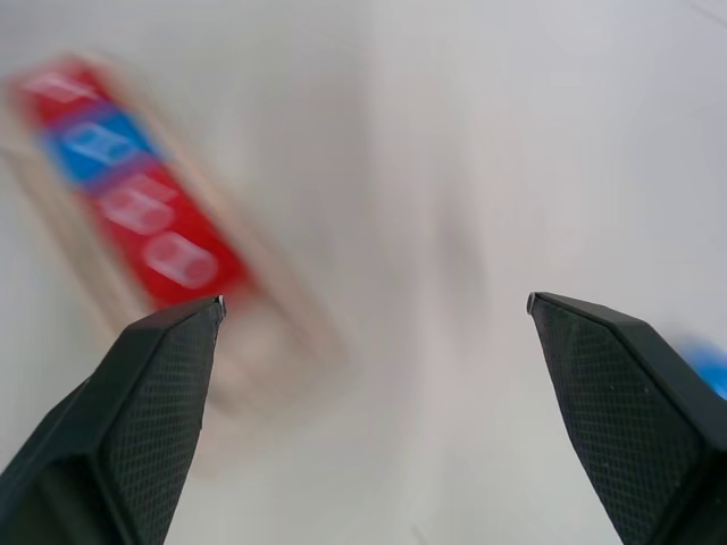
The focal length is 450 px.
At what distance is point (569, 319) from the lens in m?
0.085

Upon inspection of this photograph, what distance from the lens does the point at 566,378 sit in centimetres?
8.7

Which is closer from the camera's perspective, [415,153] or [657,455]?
[657,455]

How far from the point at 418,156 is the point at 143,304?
119 mm

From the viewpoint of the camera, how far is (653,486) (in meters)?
0.062

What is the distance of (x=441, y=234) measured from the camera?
6.71 inches

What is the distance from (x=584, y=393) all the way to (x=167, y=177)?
0.153 m

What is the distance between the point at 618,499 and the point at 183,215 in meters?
0.149

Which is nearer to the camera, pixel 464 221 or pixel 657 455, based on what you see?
pixel 657 455

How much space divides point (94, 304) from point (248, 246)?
5.4 centimetres

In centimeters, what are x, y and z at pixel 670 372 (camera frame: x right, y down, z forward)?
(4.5, 1.5, 6.4)

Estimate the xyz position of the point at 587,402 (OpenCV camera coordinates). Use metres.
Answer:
(0.041, 0.023, 0.079)

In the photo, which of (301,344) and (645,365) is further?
(301,344)

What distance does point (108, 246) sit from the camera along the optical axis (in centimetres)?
15.5

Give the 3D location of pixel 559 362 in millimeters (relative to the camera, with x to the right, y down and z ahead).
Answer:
(41, 18, 90)

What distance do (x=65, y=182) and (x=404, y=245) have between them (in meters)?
0.129

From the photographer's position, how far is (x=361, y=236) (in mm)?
169

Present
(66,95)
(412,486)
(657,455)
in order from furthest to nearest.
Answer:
(66,95) > (412,486) > (657,455)

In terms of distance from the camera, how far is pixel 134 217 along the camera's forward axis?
160mm

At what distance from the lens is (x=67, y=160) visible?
17.0cm

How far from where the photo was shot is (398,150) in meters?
0.188

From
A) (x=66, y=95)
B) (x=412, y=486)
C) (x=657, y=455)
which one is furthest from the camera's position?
(x=66, y=95)
